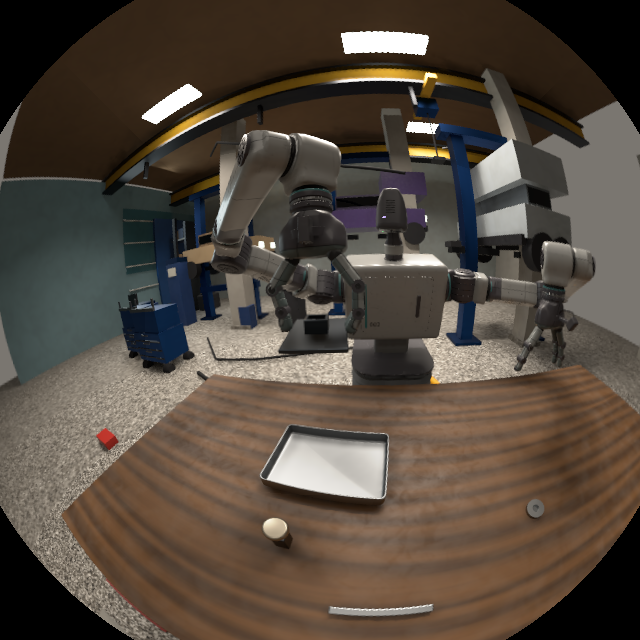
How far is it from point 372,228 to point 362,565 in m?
4.624

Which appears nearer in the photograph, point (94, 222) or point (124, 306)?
point (94, 222)

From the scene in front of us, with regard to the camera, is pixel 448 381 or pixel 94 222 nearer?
pixel 448 381

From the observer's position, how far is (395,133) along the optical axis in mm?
3240

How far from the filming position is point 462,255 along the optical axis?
8.349ft

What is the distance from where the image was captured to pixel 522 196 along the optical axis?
151.3cm

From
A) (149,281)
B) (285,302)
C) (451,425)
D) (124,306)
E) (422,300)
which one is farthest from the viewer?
(149,281)

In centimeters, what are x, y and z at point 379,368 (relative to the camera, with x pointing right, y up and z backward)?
(20.8, -17.0, -75.0)

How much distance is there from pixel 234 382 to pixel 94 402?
2787 millimetres

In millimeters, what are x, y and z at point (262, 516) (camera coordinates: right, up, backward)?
(-94, -322, -256)

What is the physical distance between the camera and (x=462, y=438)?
0.370 meters

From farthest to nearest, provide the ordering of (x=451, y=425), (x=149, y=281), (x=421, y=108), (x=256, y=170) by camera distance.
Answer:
(x=149, y=281)
(x=421, y=108)
(x=451, y=425)
(x=256, y=170)

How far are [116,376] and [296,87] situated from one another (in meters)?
5.140

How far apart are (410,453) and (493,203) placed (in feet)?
11.449

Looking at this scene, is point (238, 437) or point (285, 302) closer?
point (285, 302)

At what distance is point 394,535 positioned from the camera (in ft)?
0.680

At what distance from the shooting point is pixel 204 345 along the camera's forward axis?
345.3 centimetres

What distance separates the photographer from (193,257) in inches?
182.74

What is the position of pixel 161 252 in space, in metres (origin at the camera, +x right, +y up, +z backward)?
(-5.192, 2.211, -5.789)

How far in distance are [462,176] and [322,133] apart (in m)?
4.083

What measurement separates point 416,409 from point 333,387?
25.2cm

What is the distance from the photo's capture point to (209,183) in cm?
553.6

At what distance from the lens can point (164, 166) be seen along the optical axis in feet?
13.944
